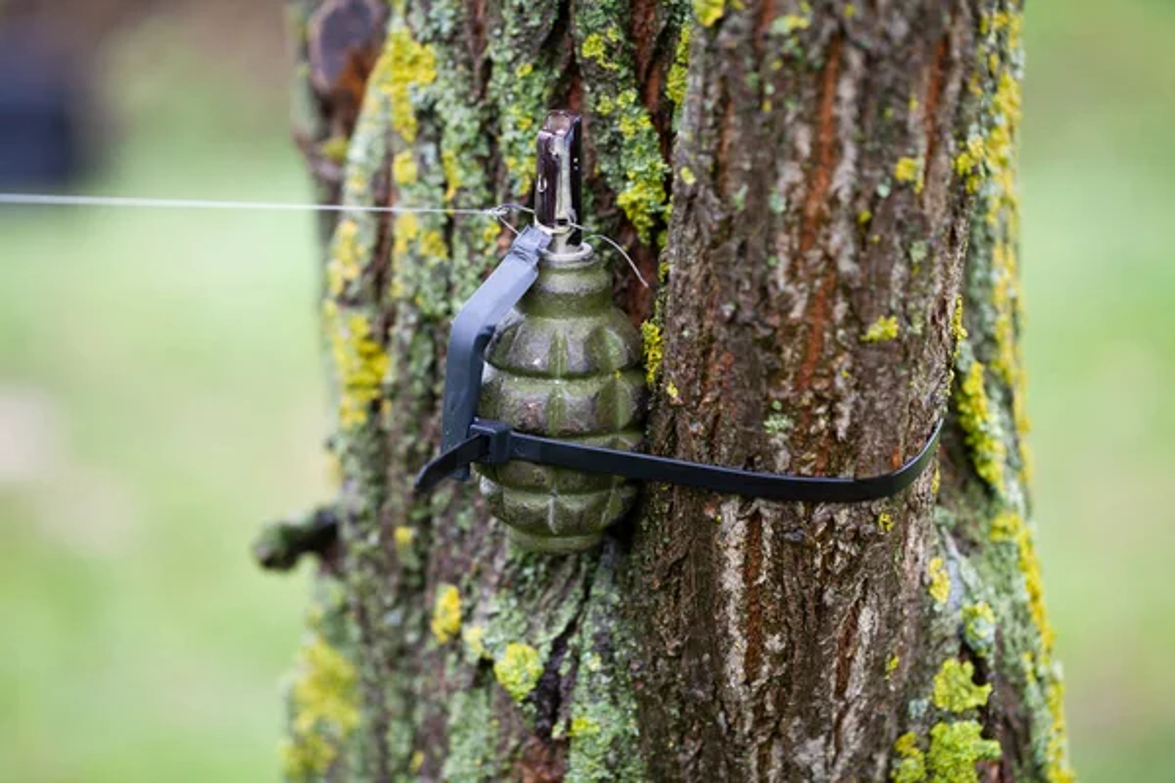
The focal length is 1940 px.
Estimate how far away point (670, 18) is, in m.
0.594
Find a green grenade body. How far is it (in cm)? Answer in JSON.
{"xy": [563, 402], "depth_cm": 58.3}
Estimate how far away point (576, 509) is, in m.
0.600
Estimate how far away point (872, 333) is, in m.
0.547
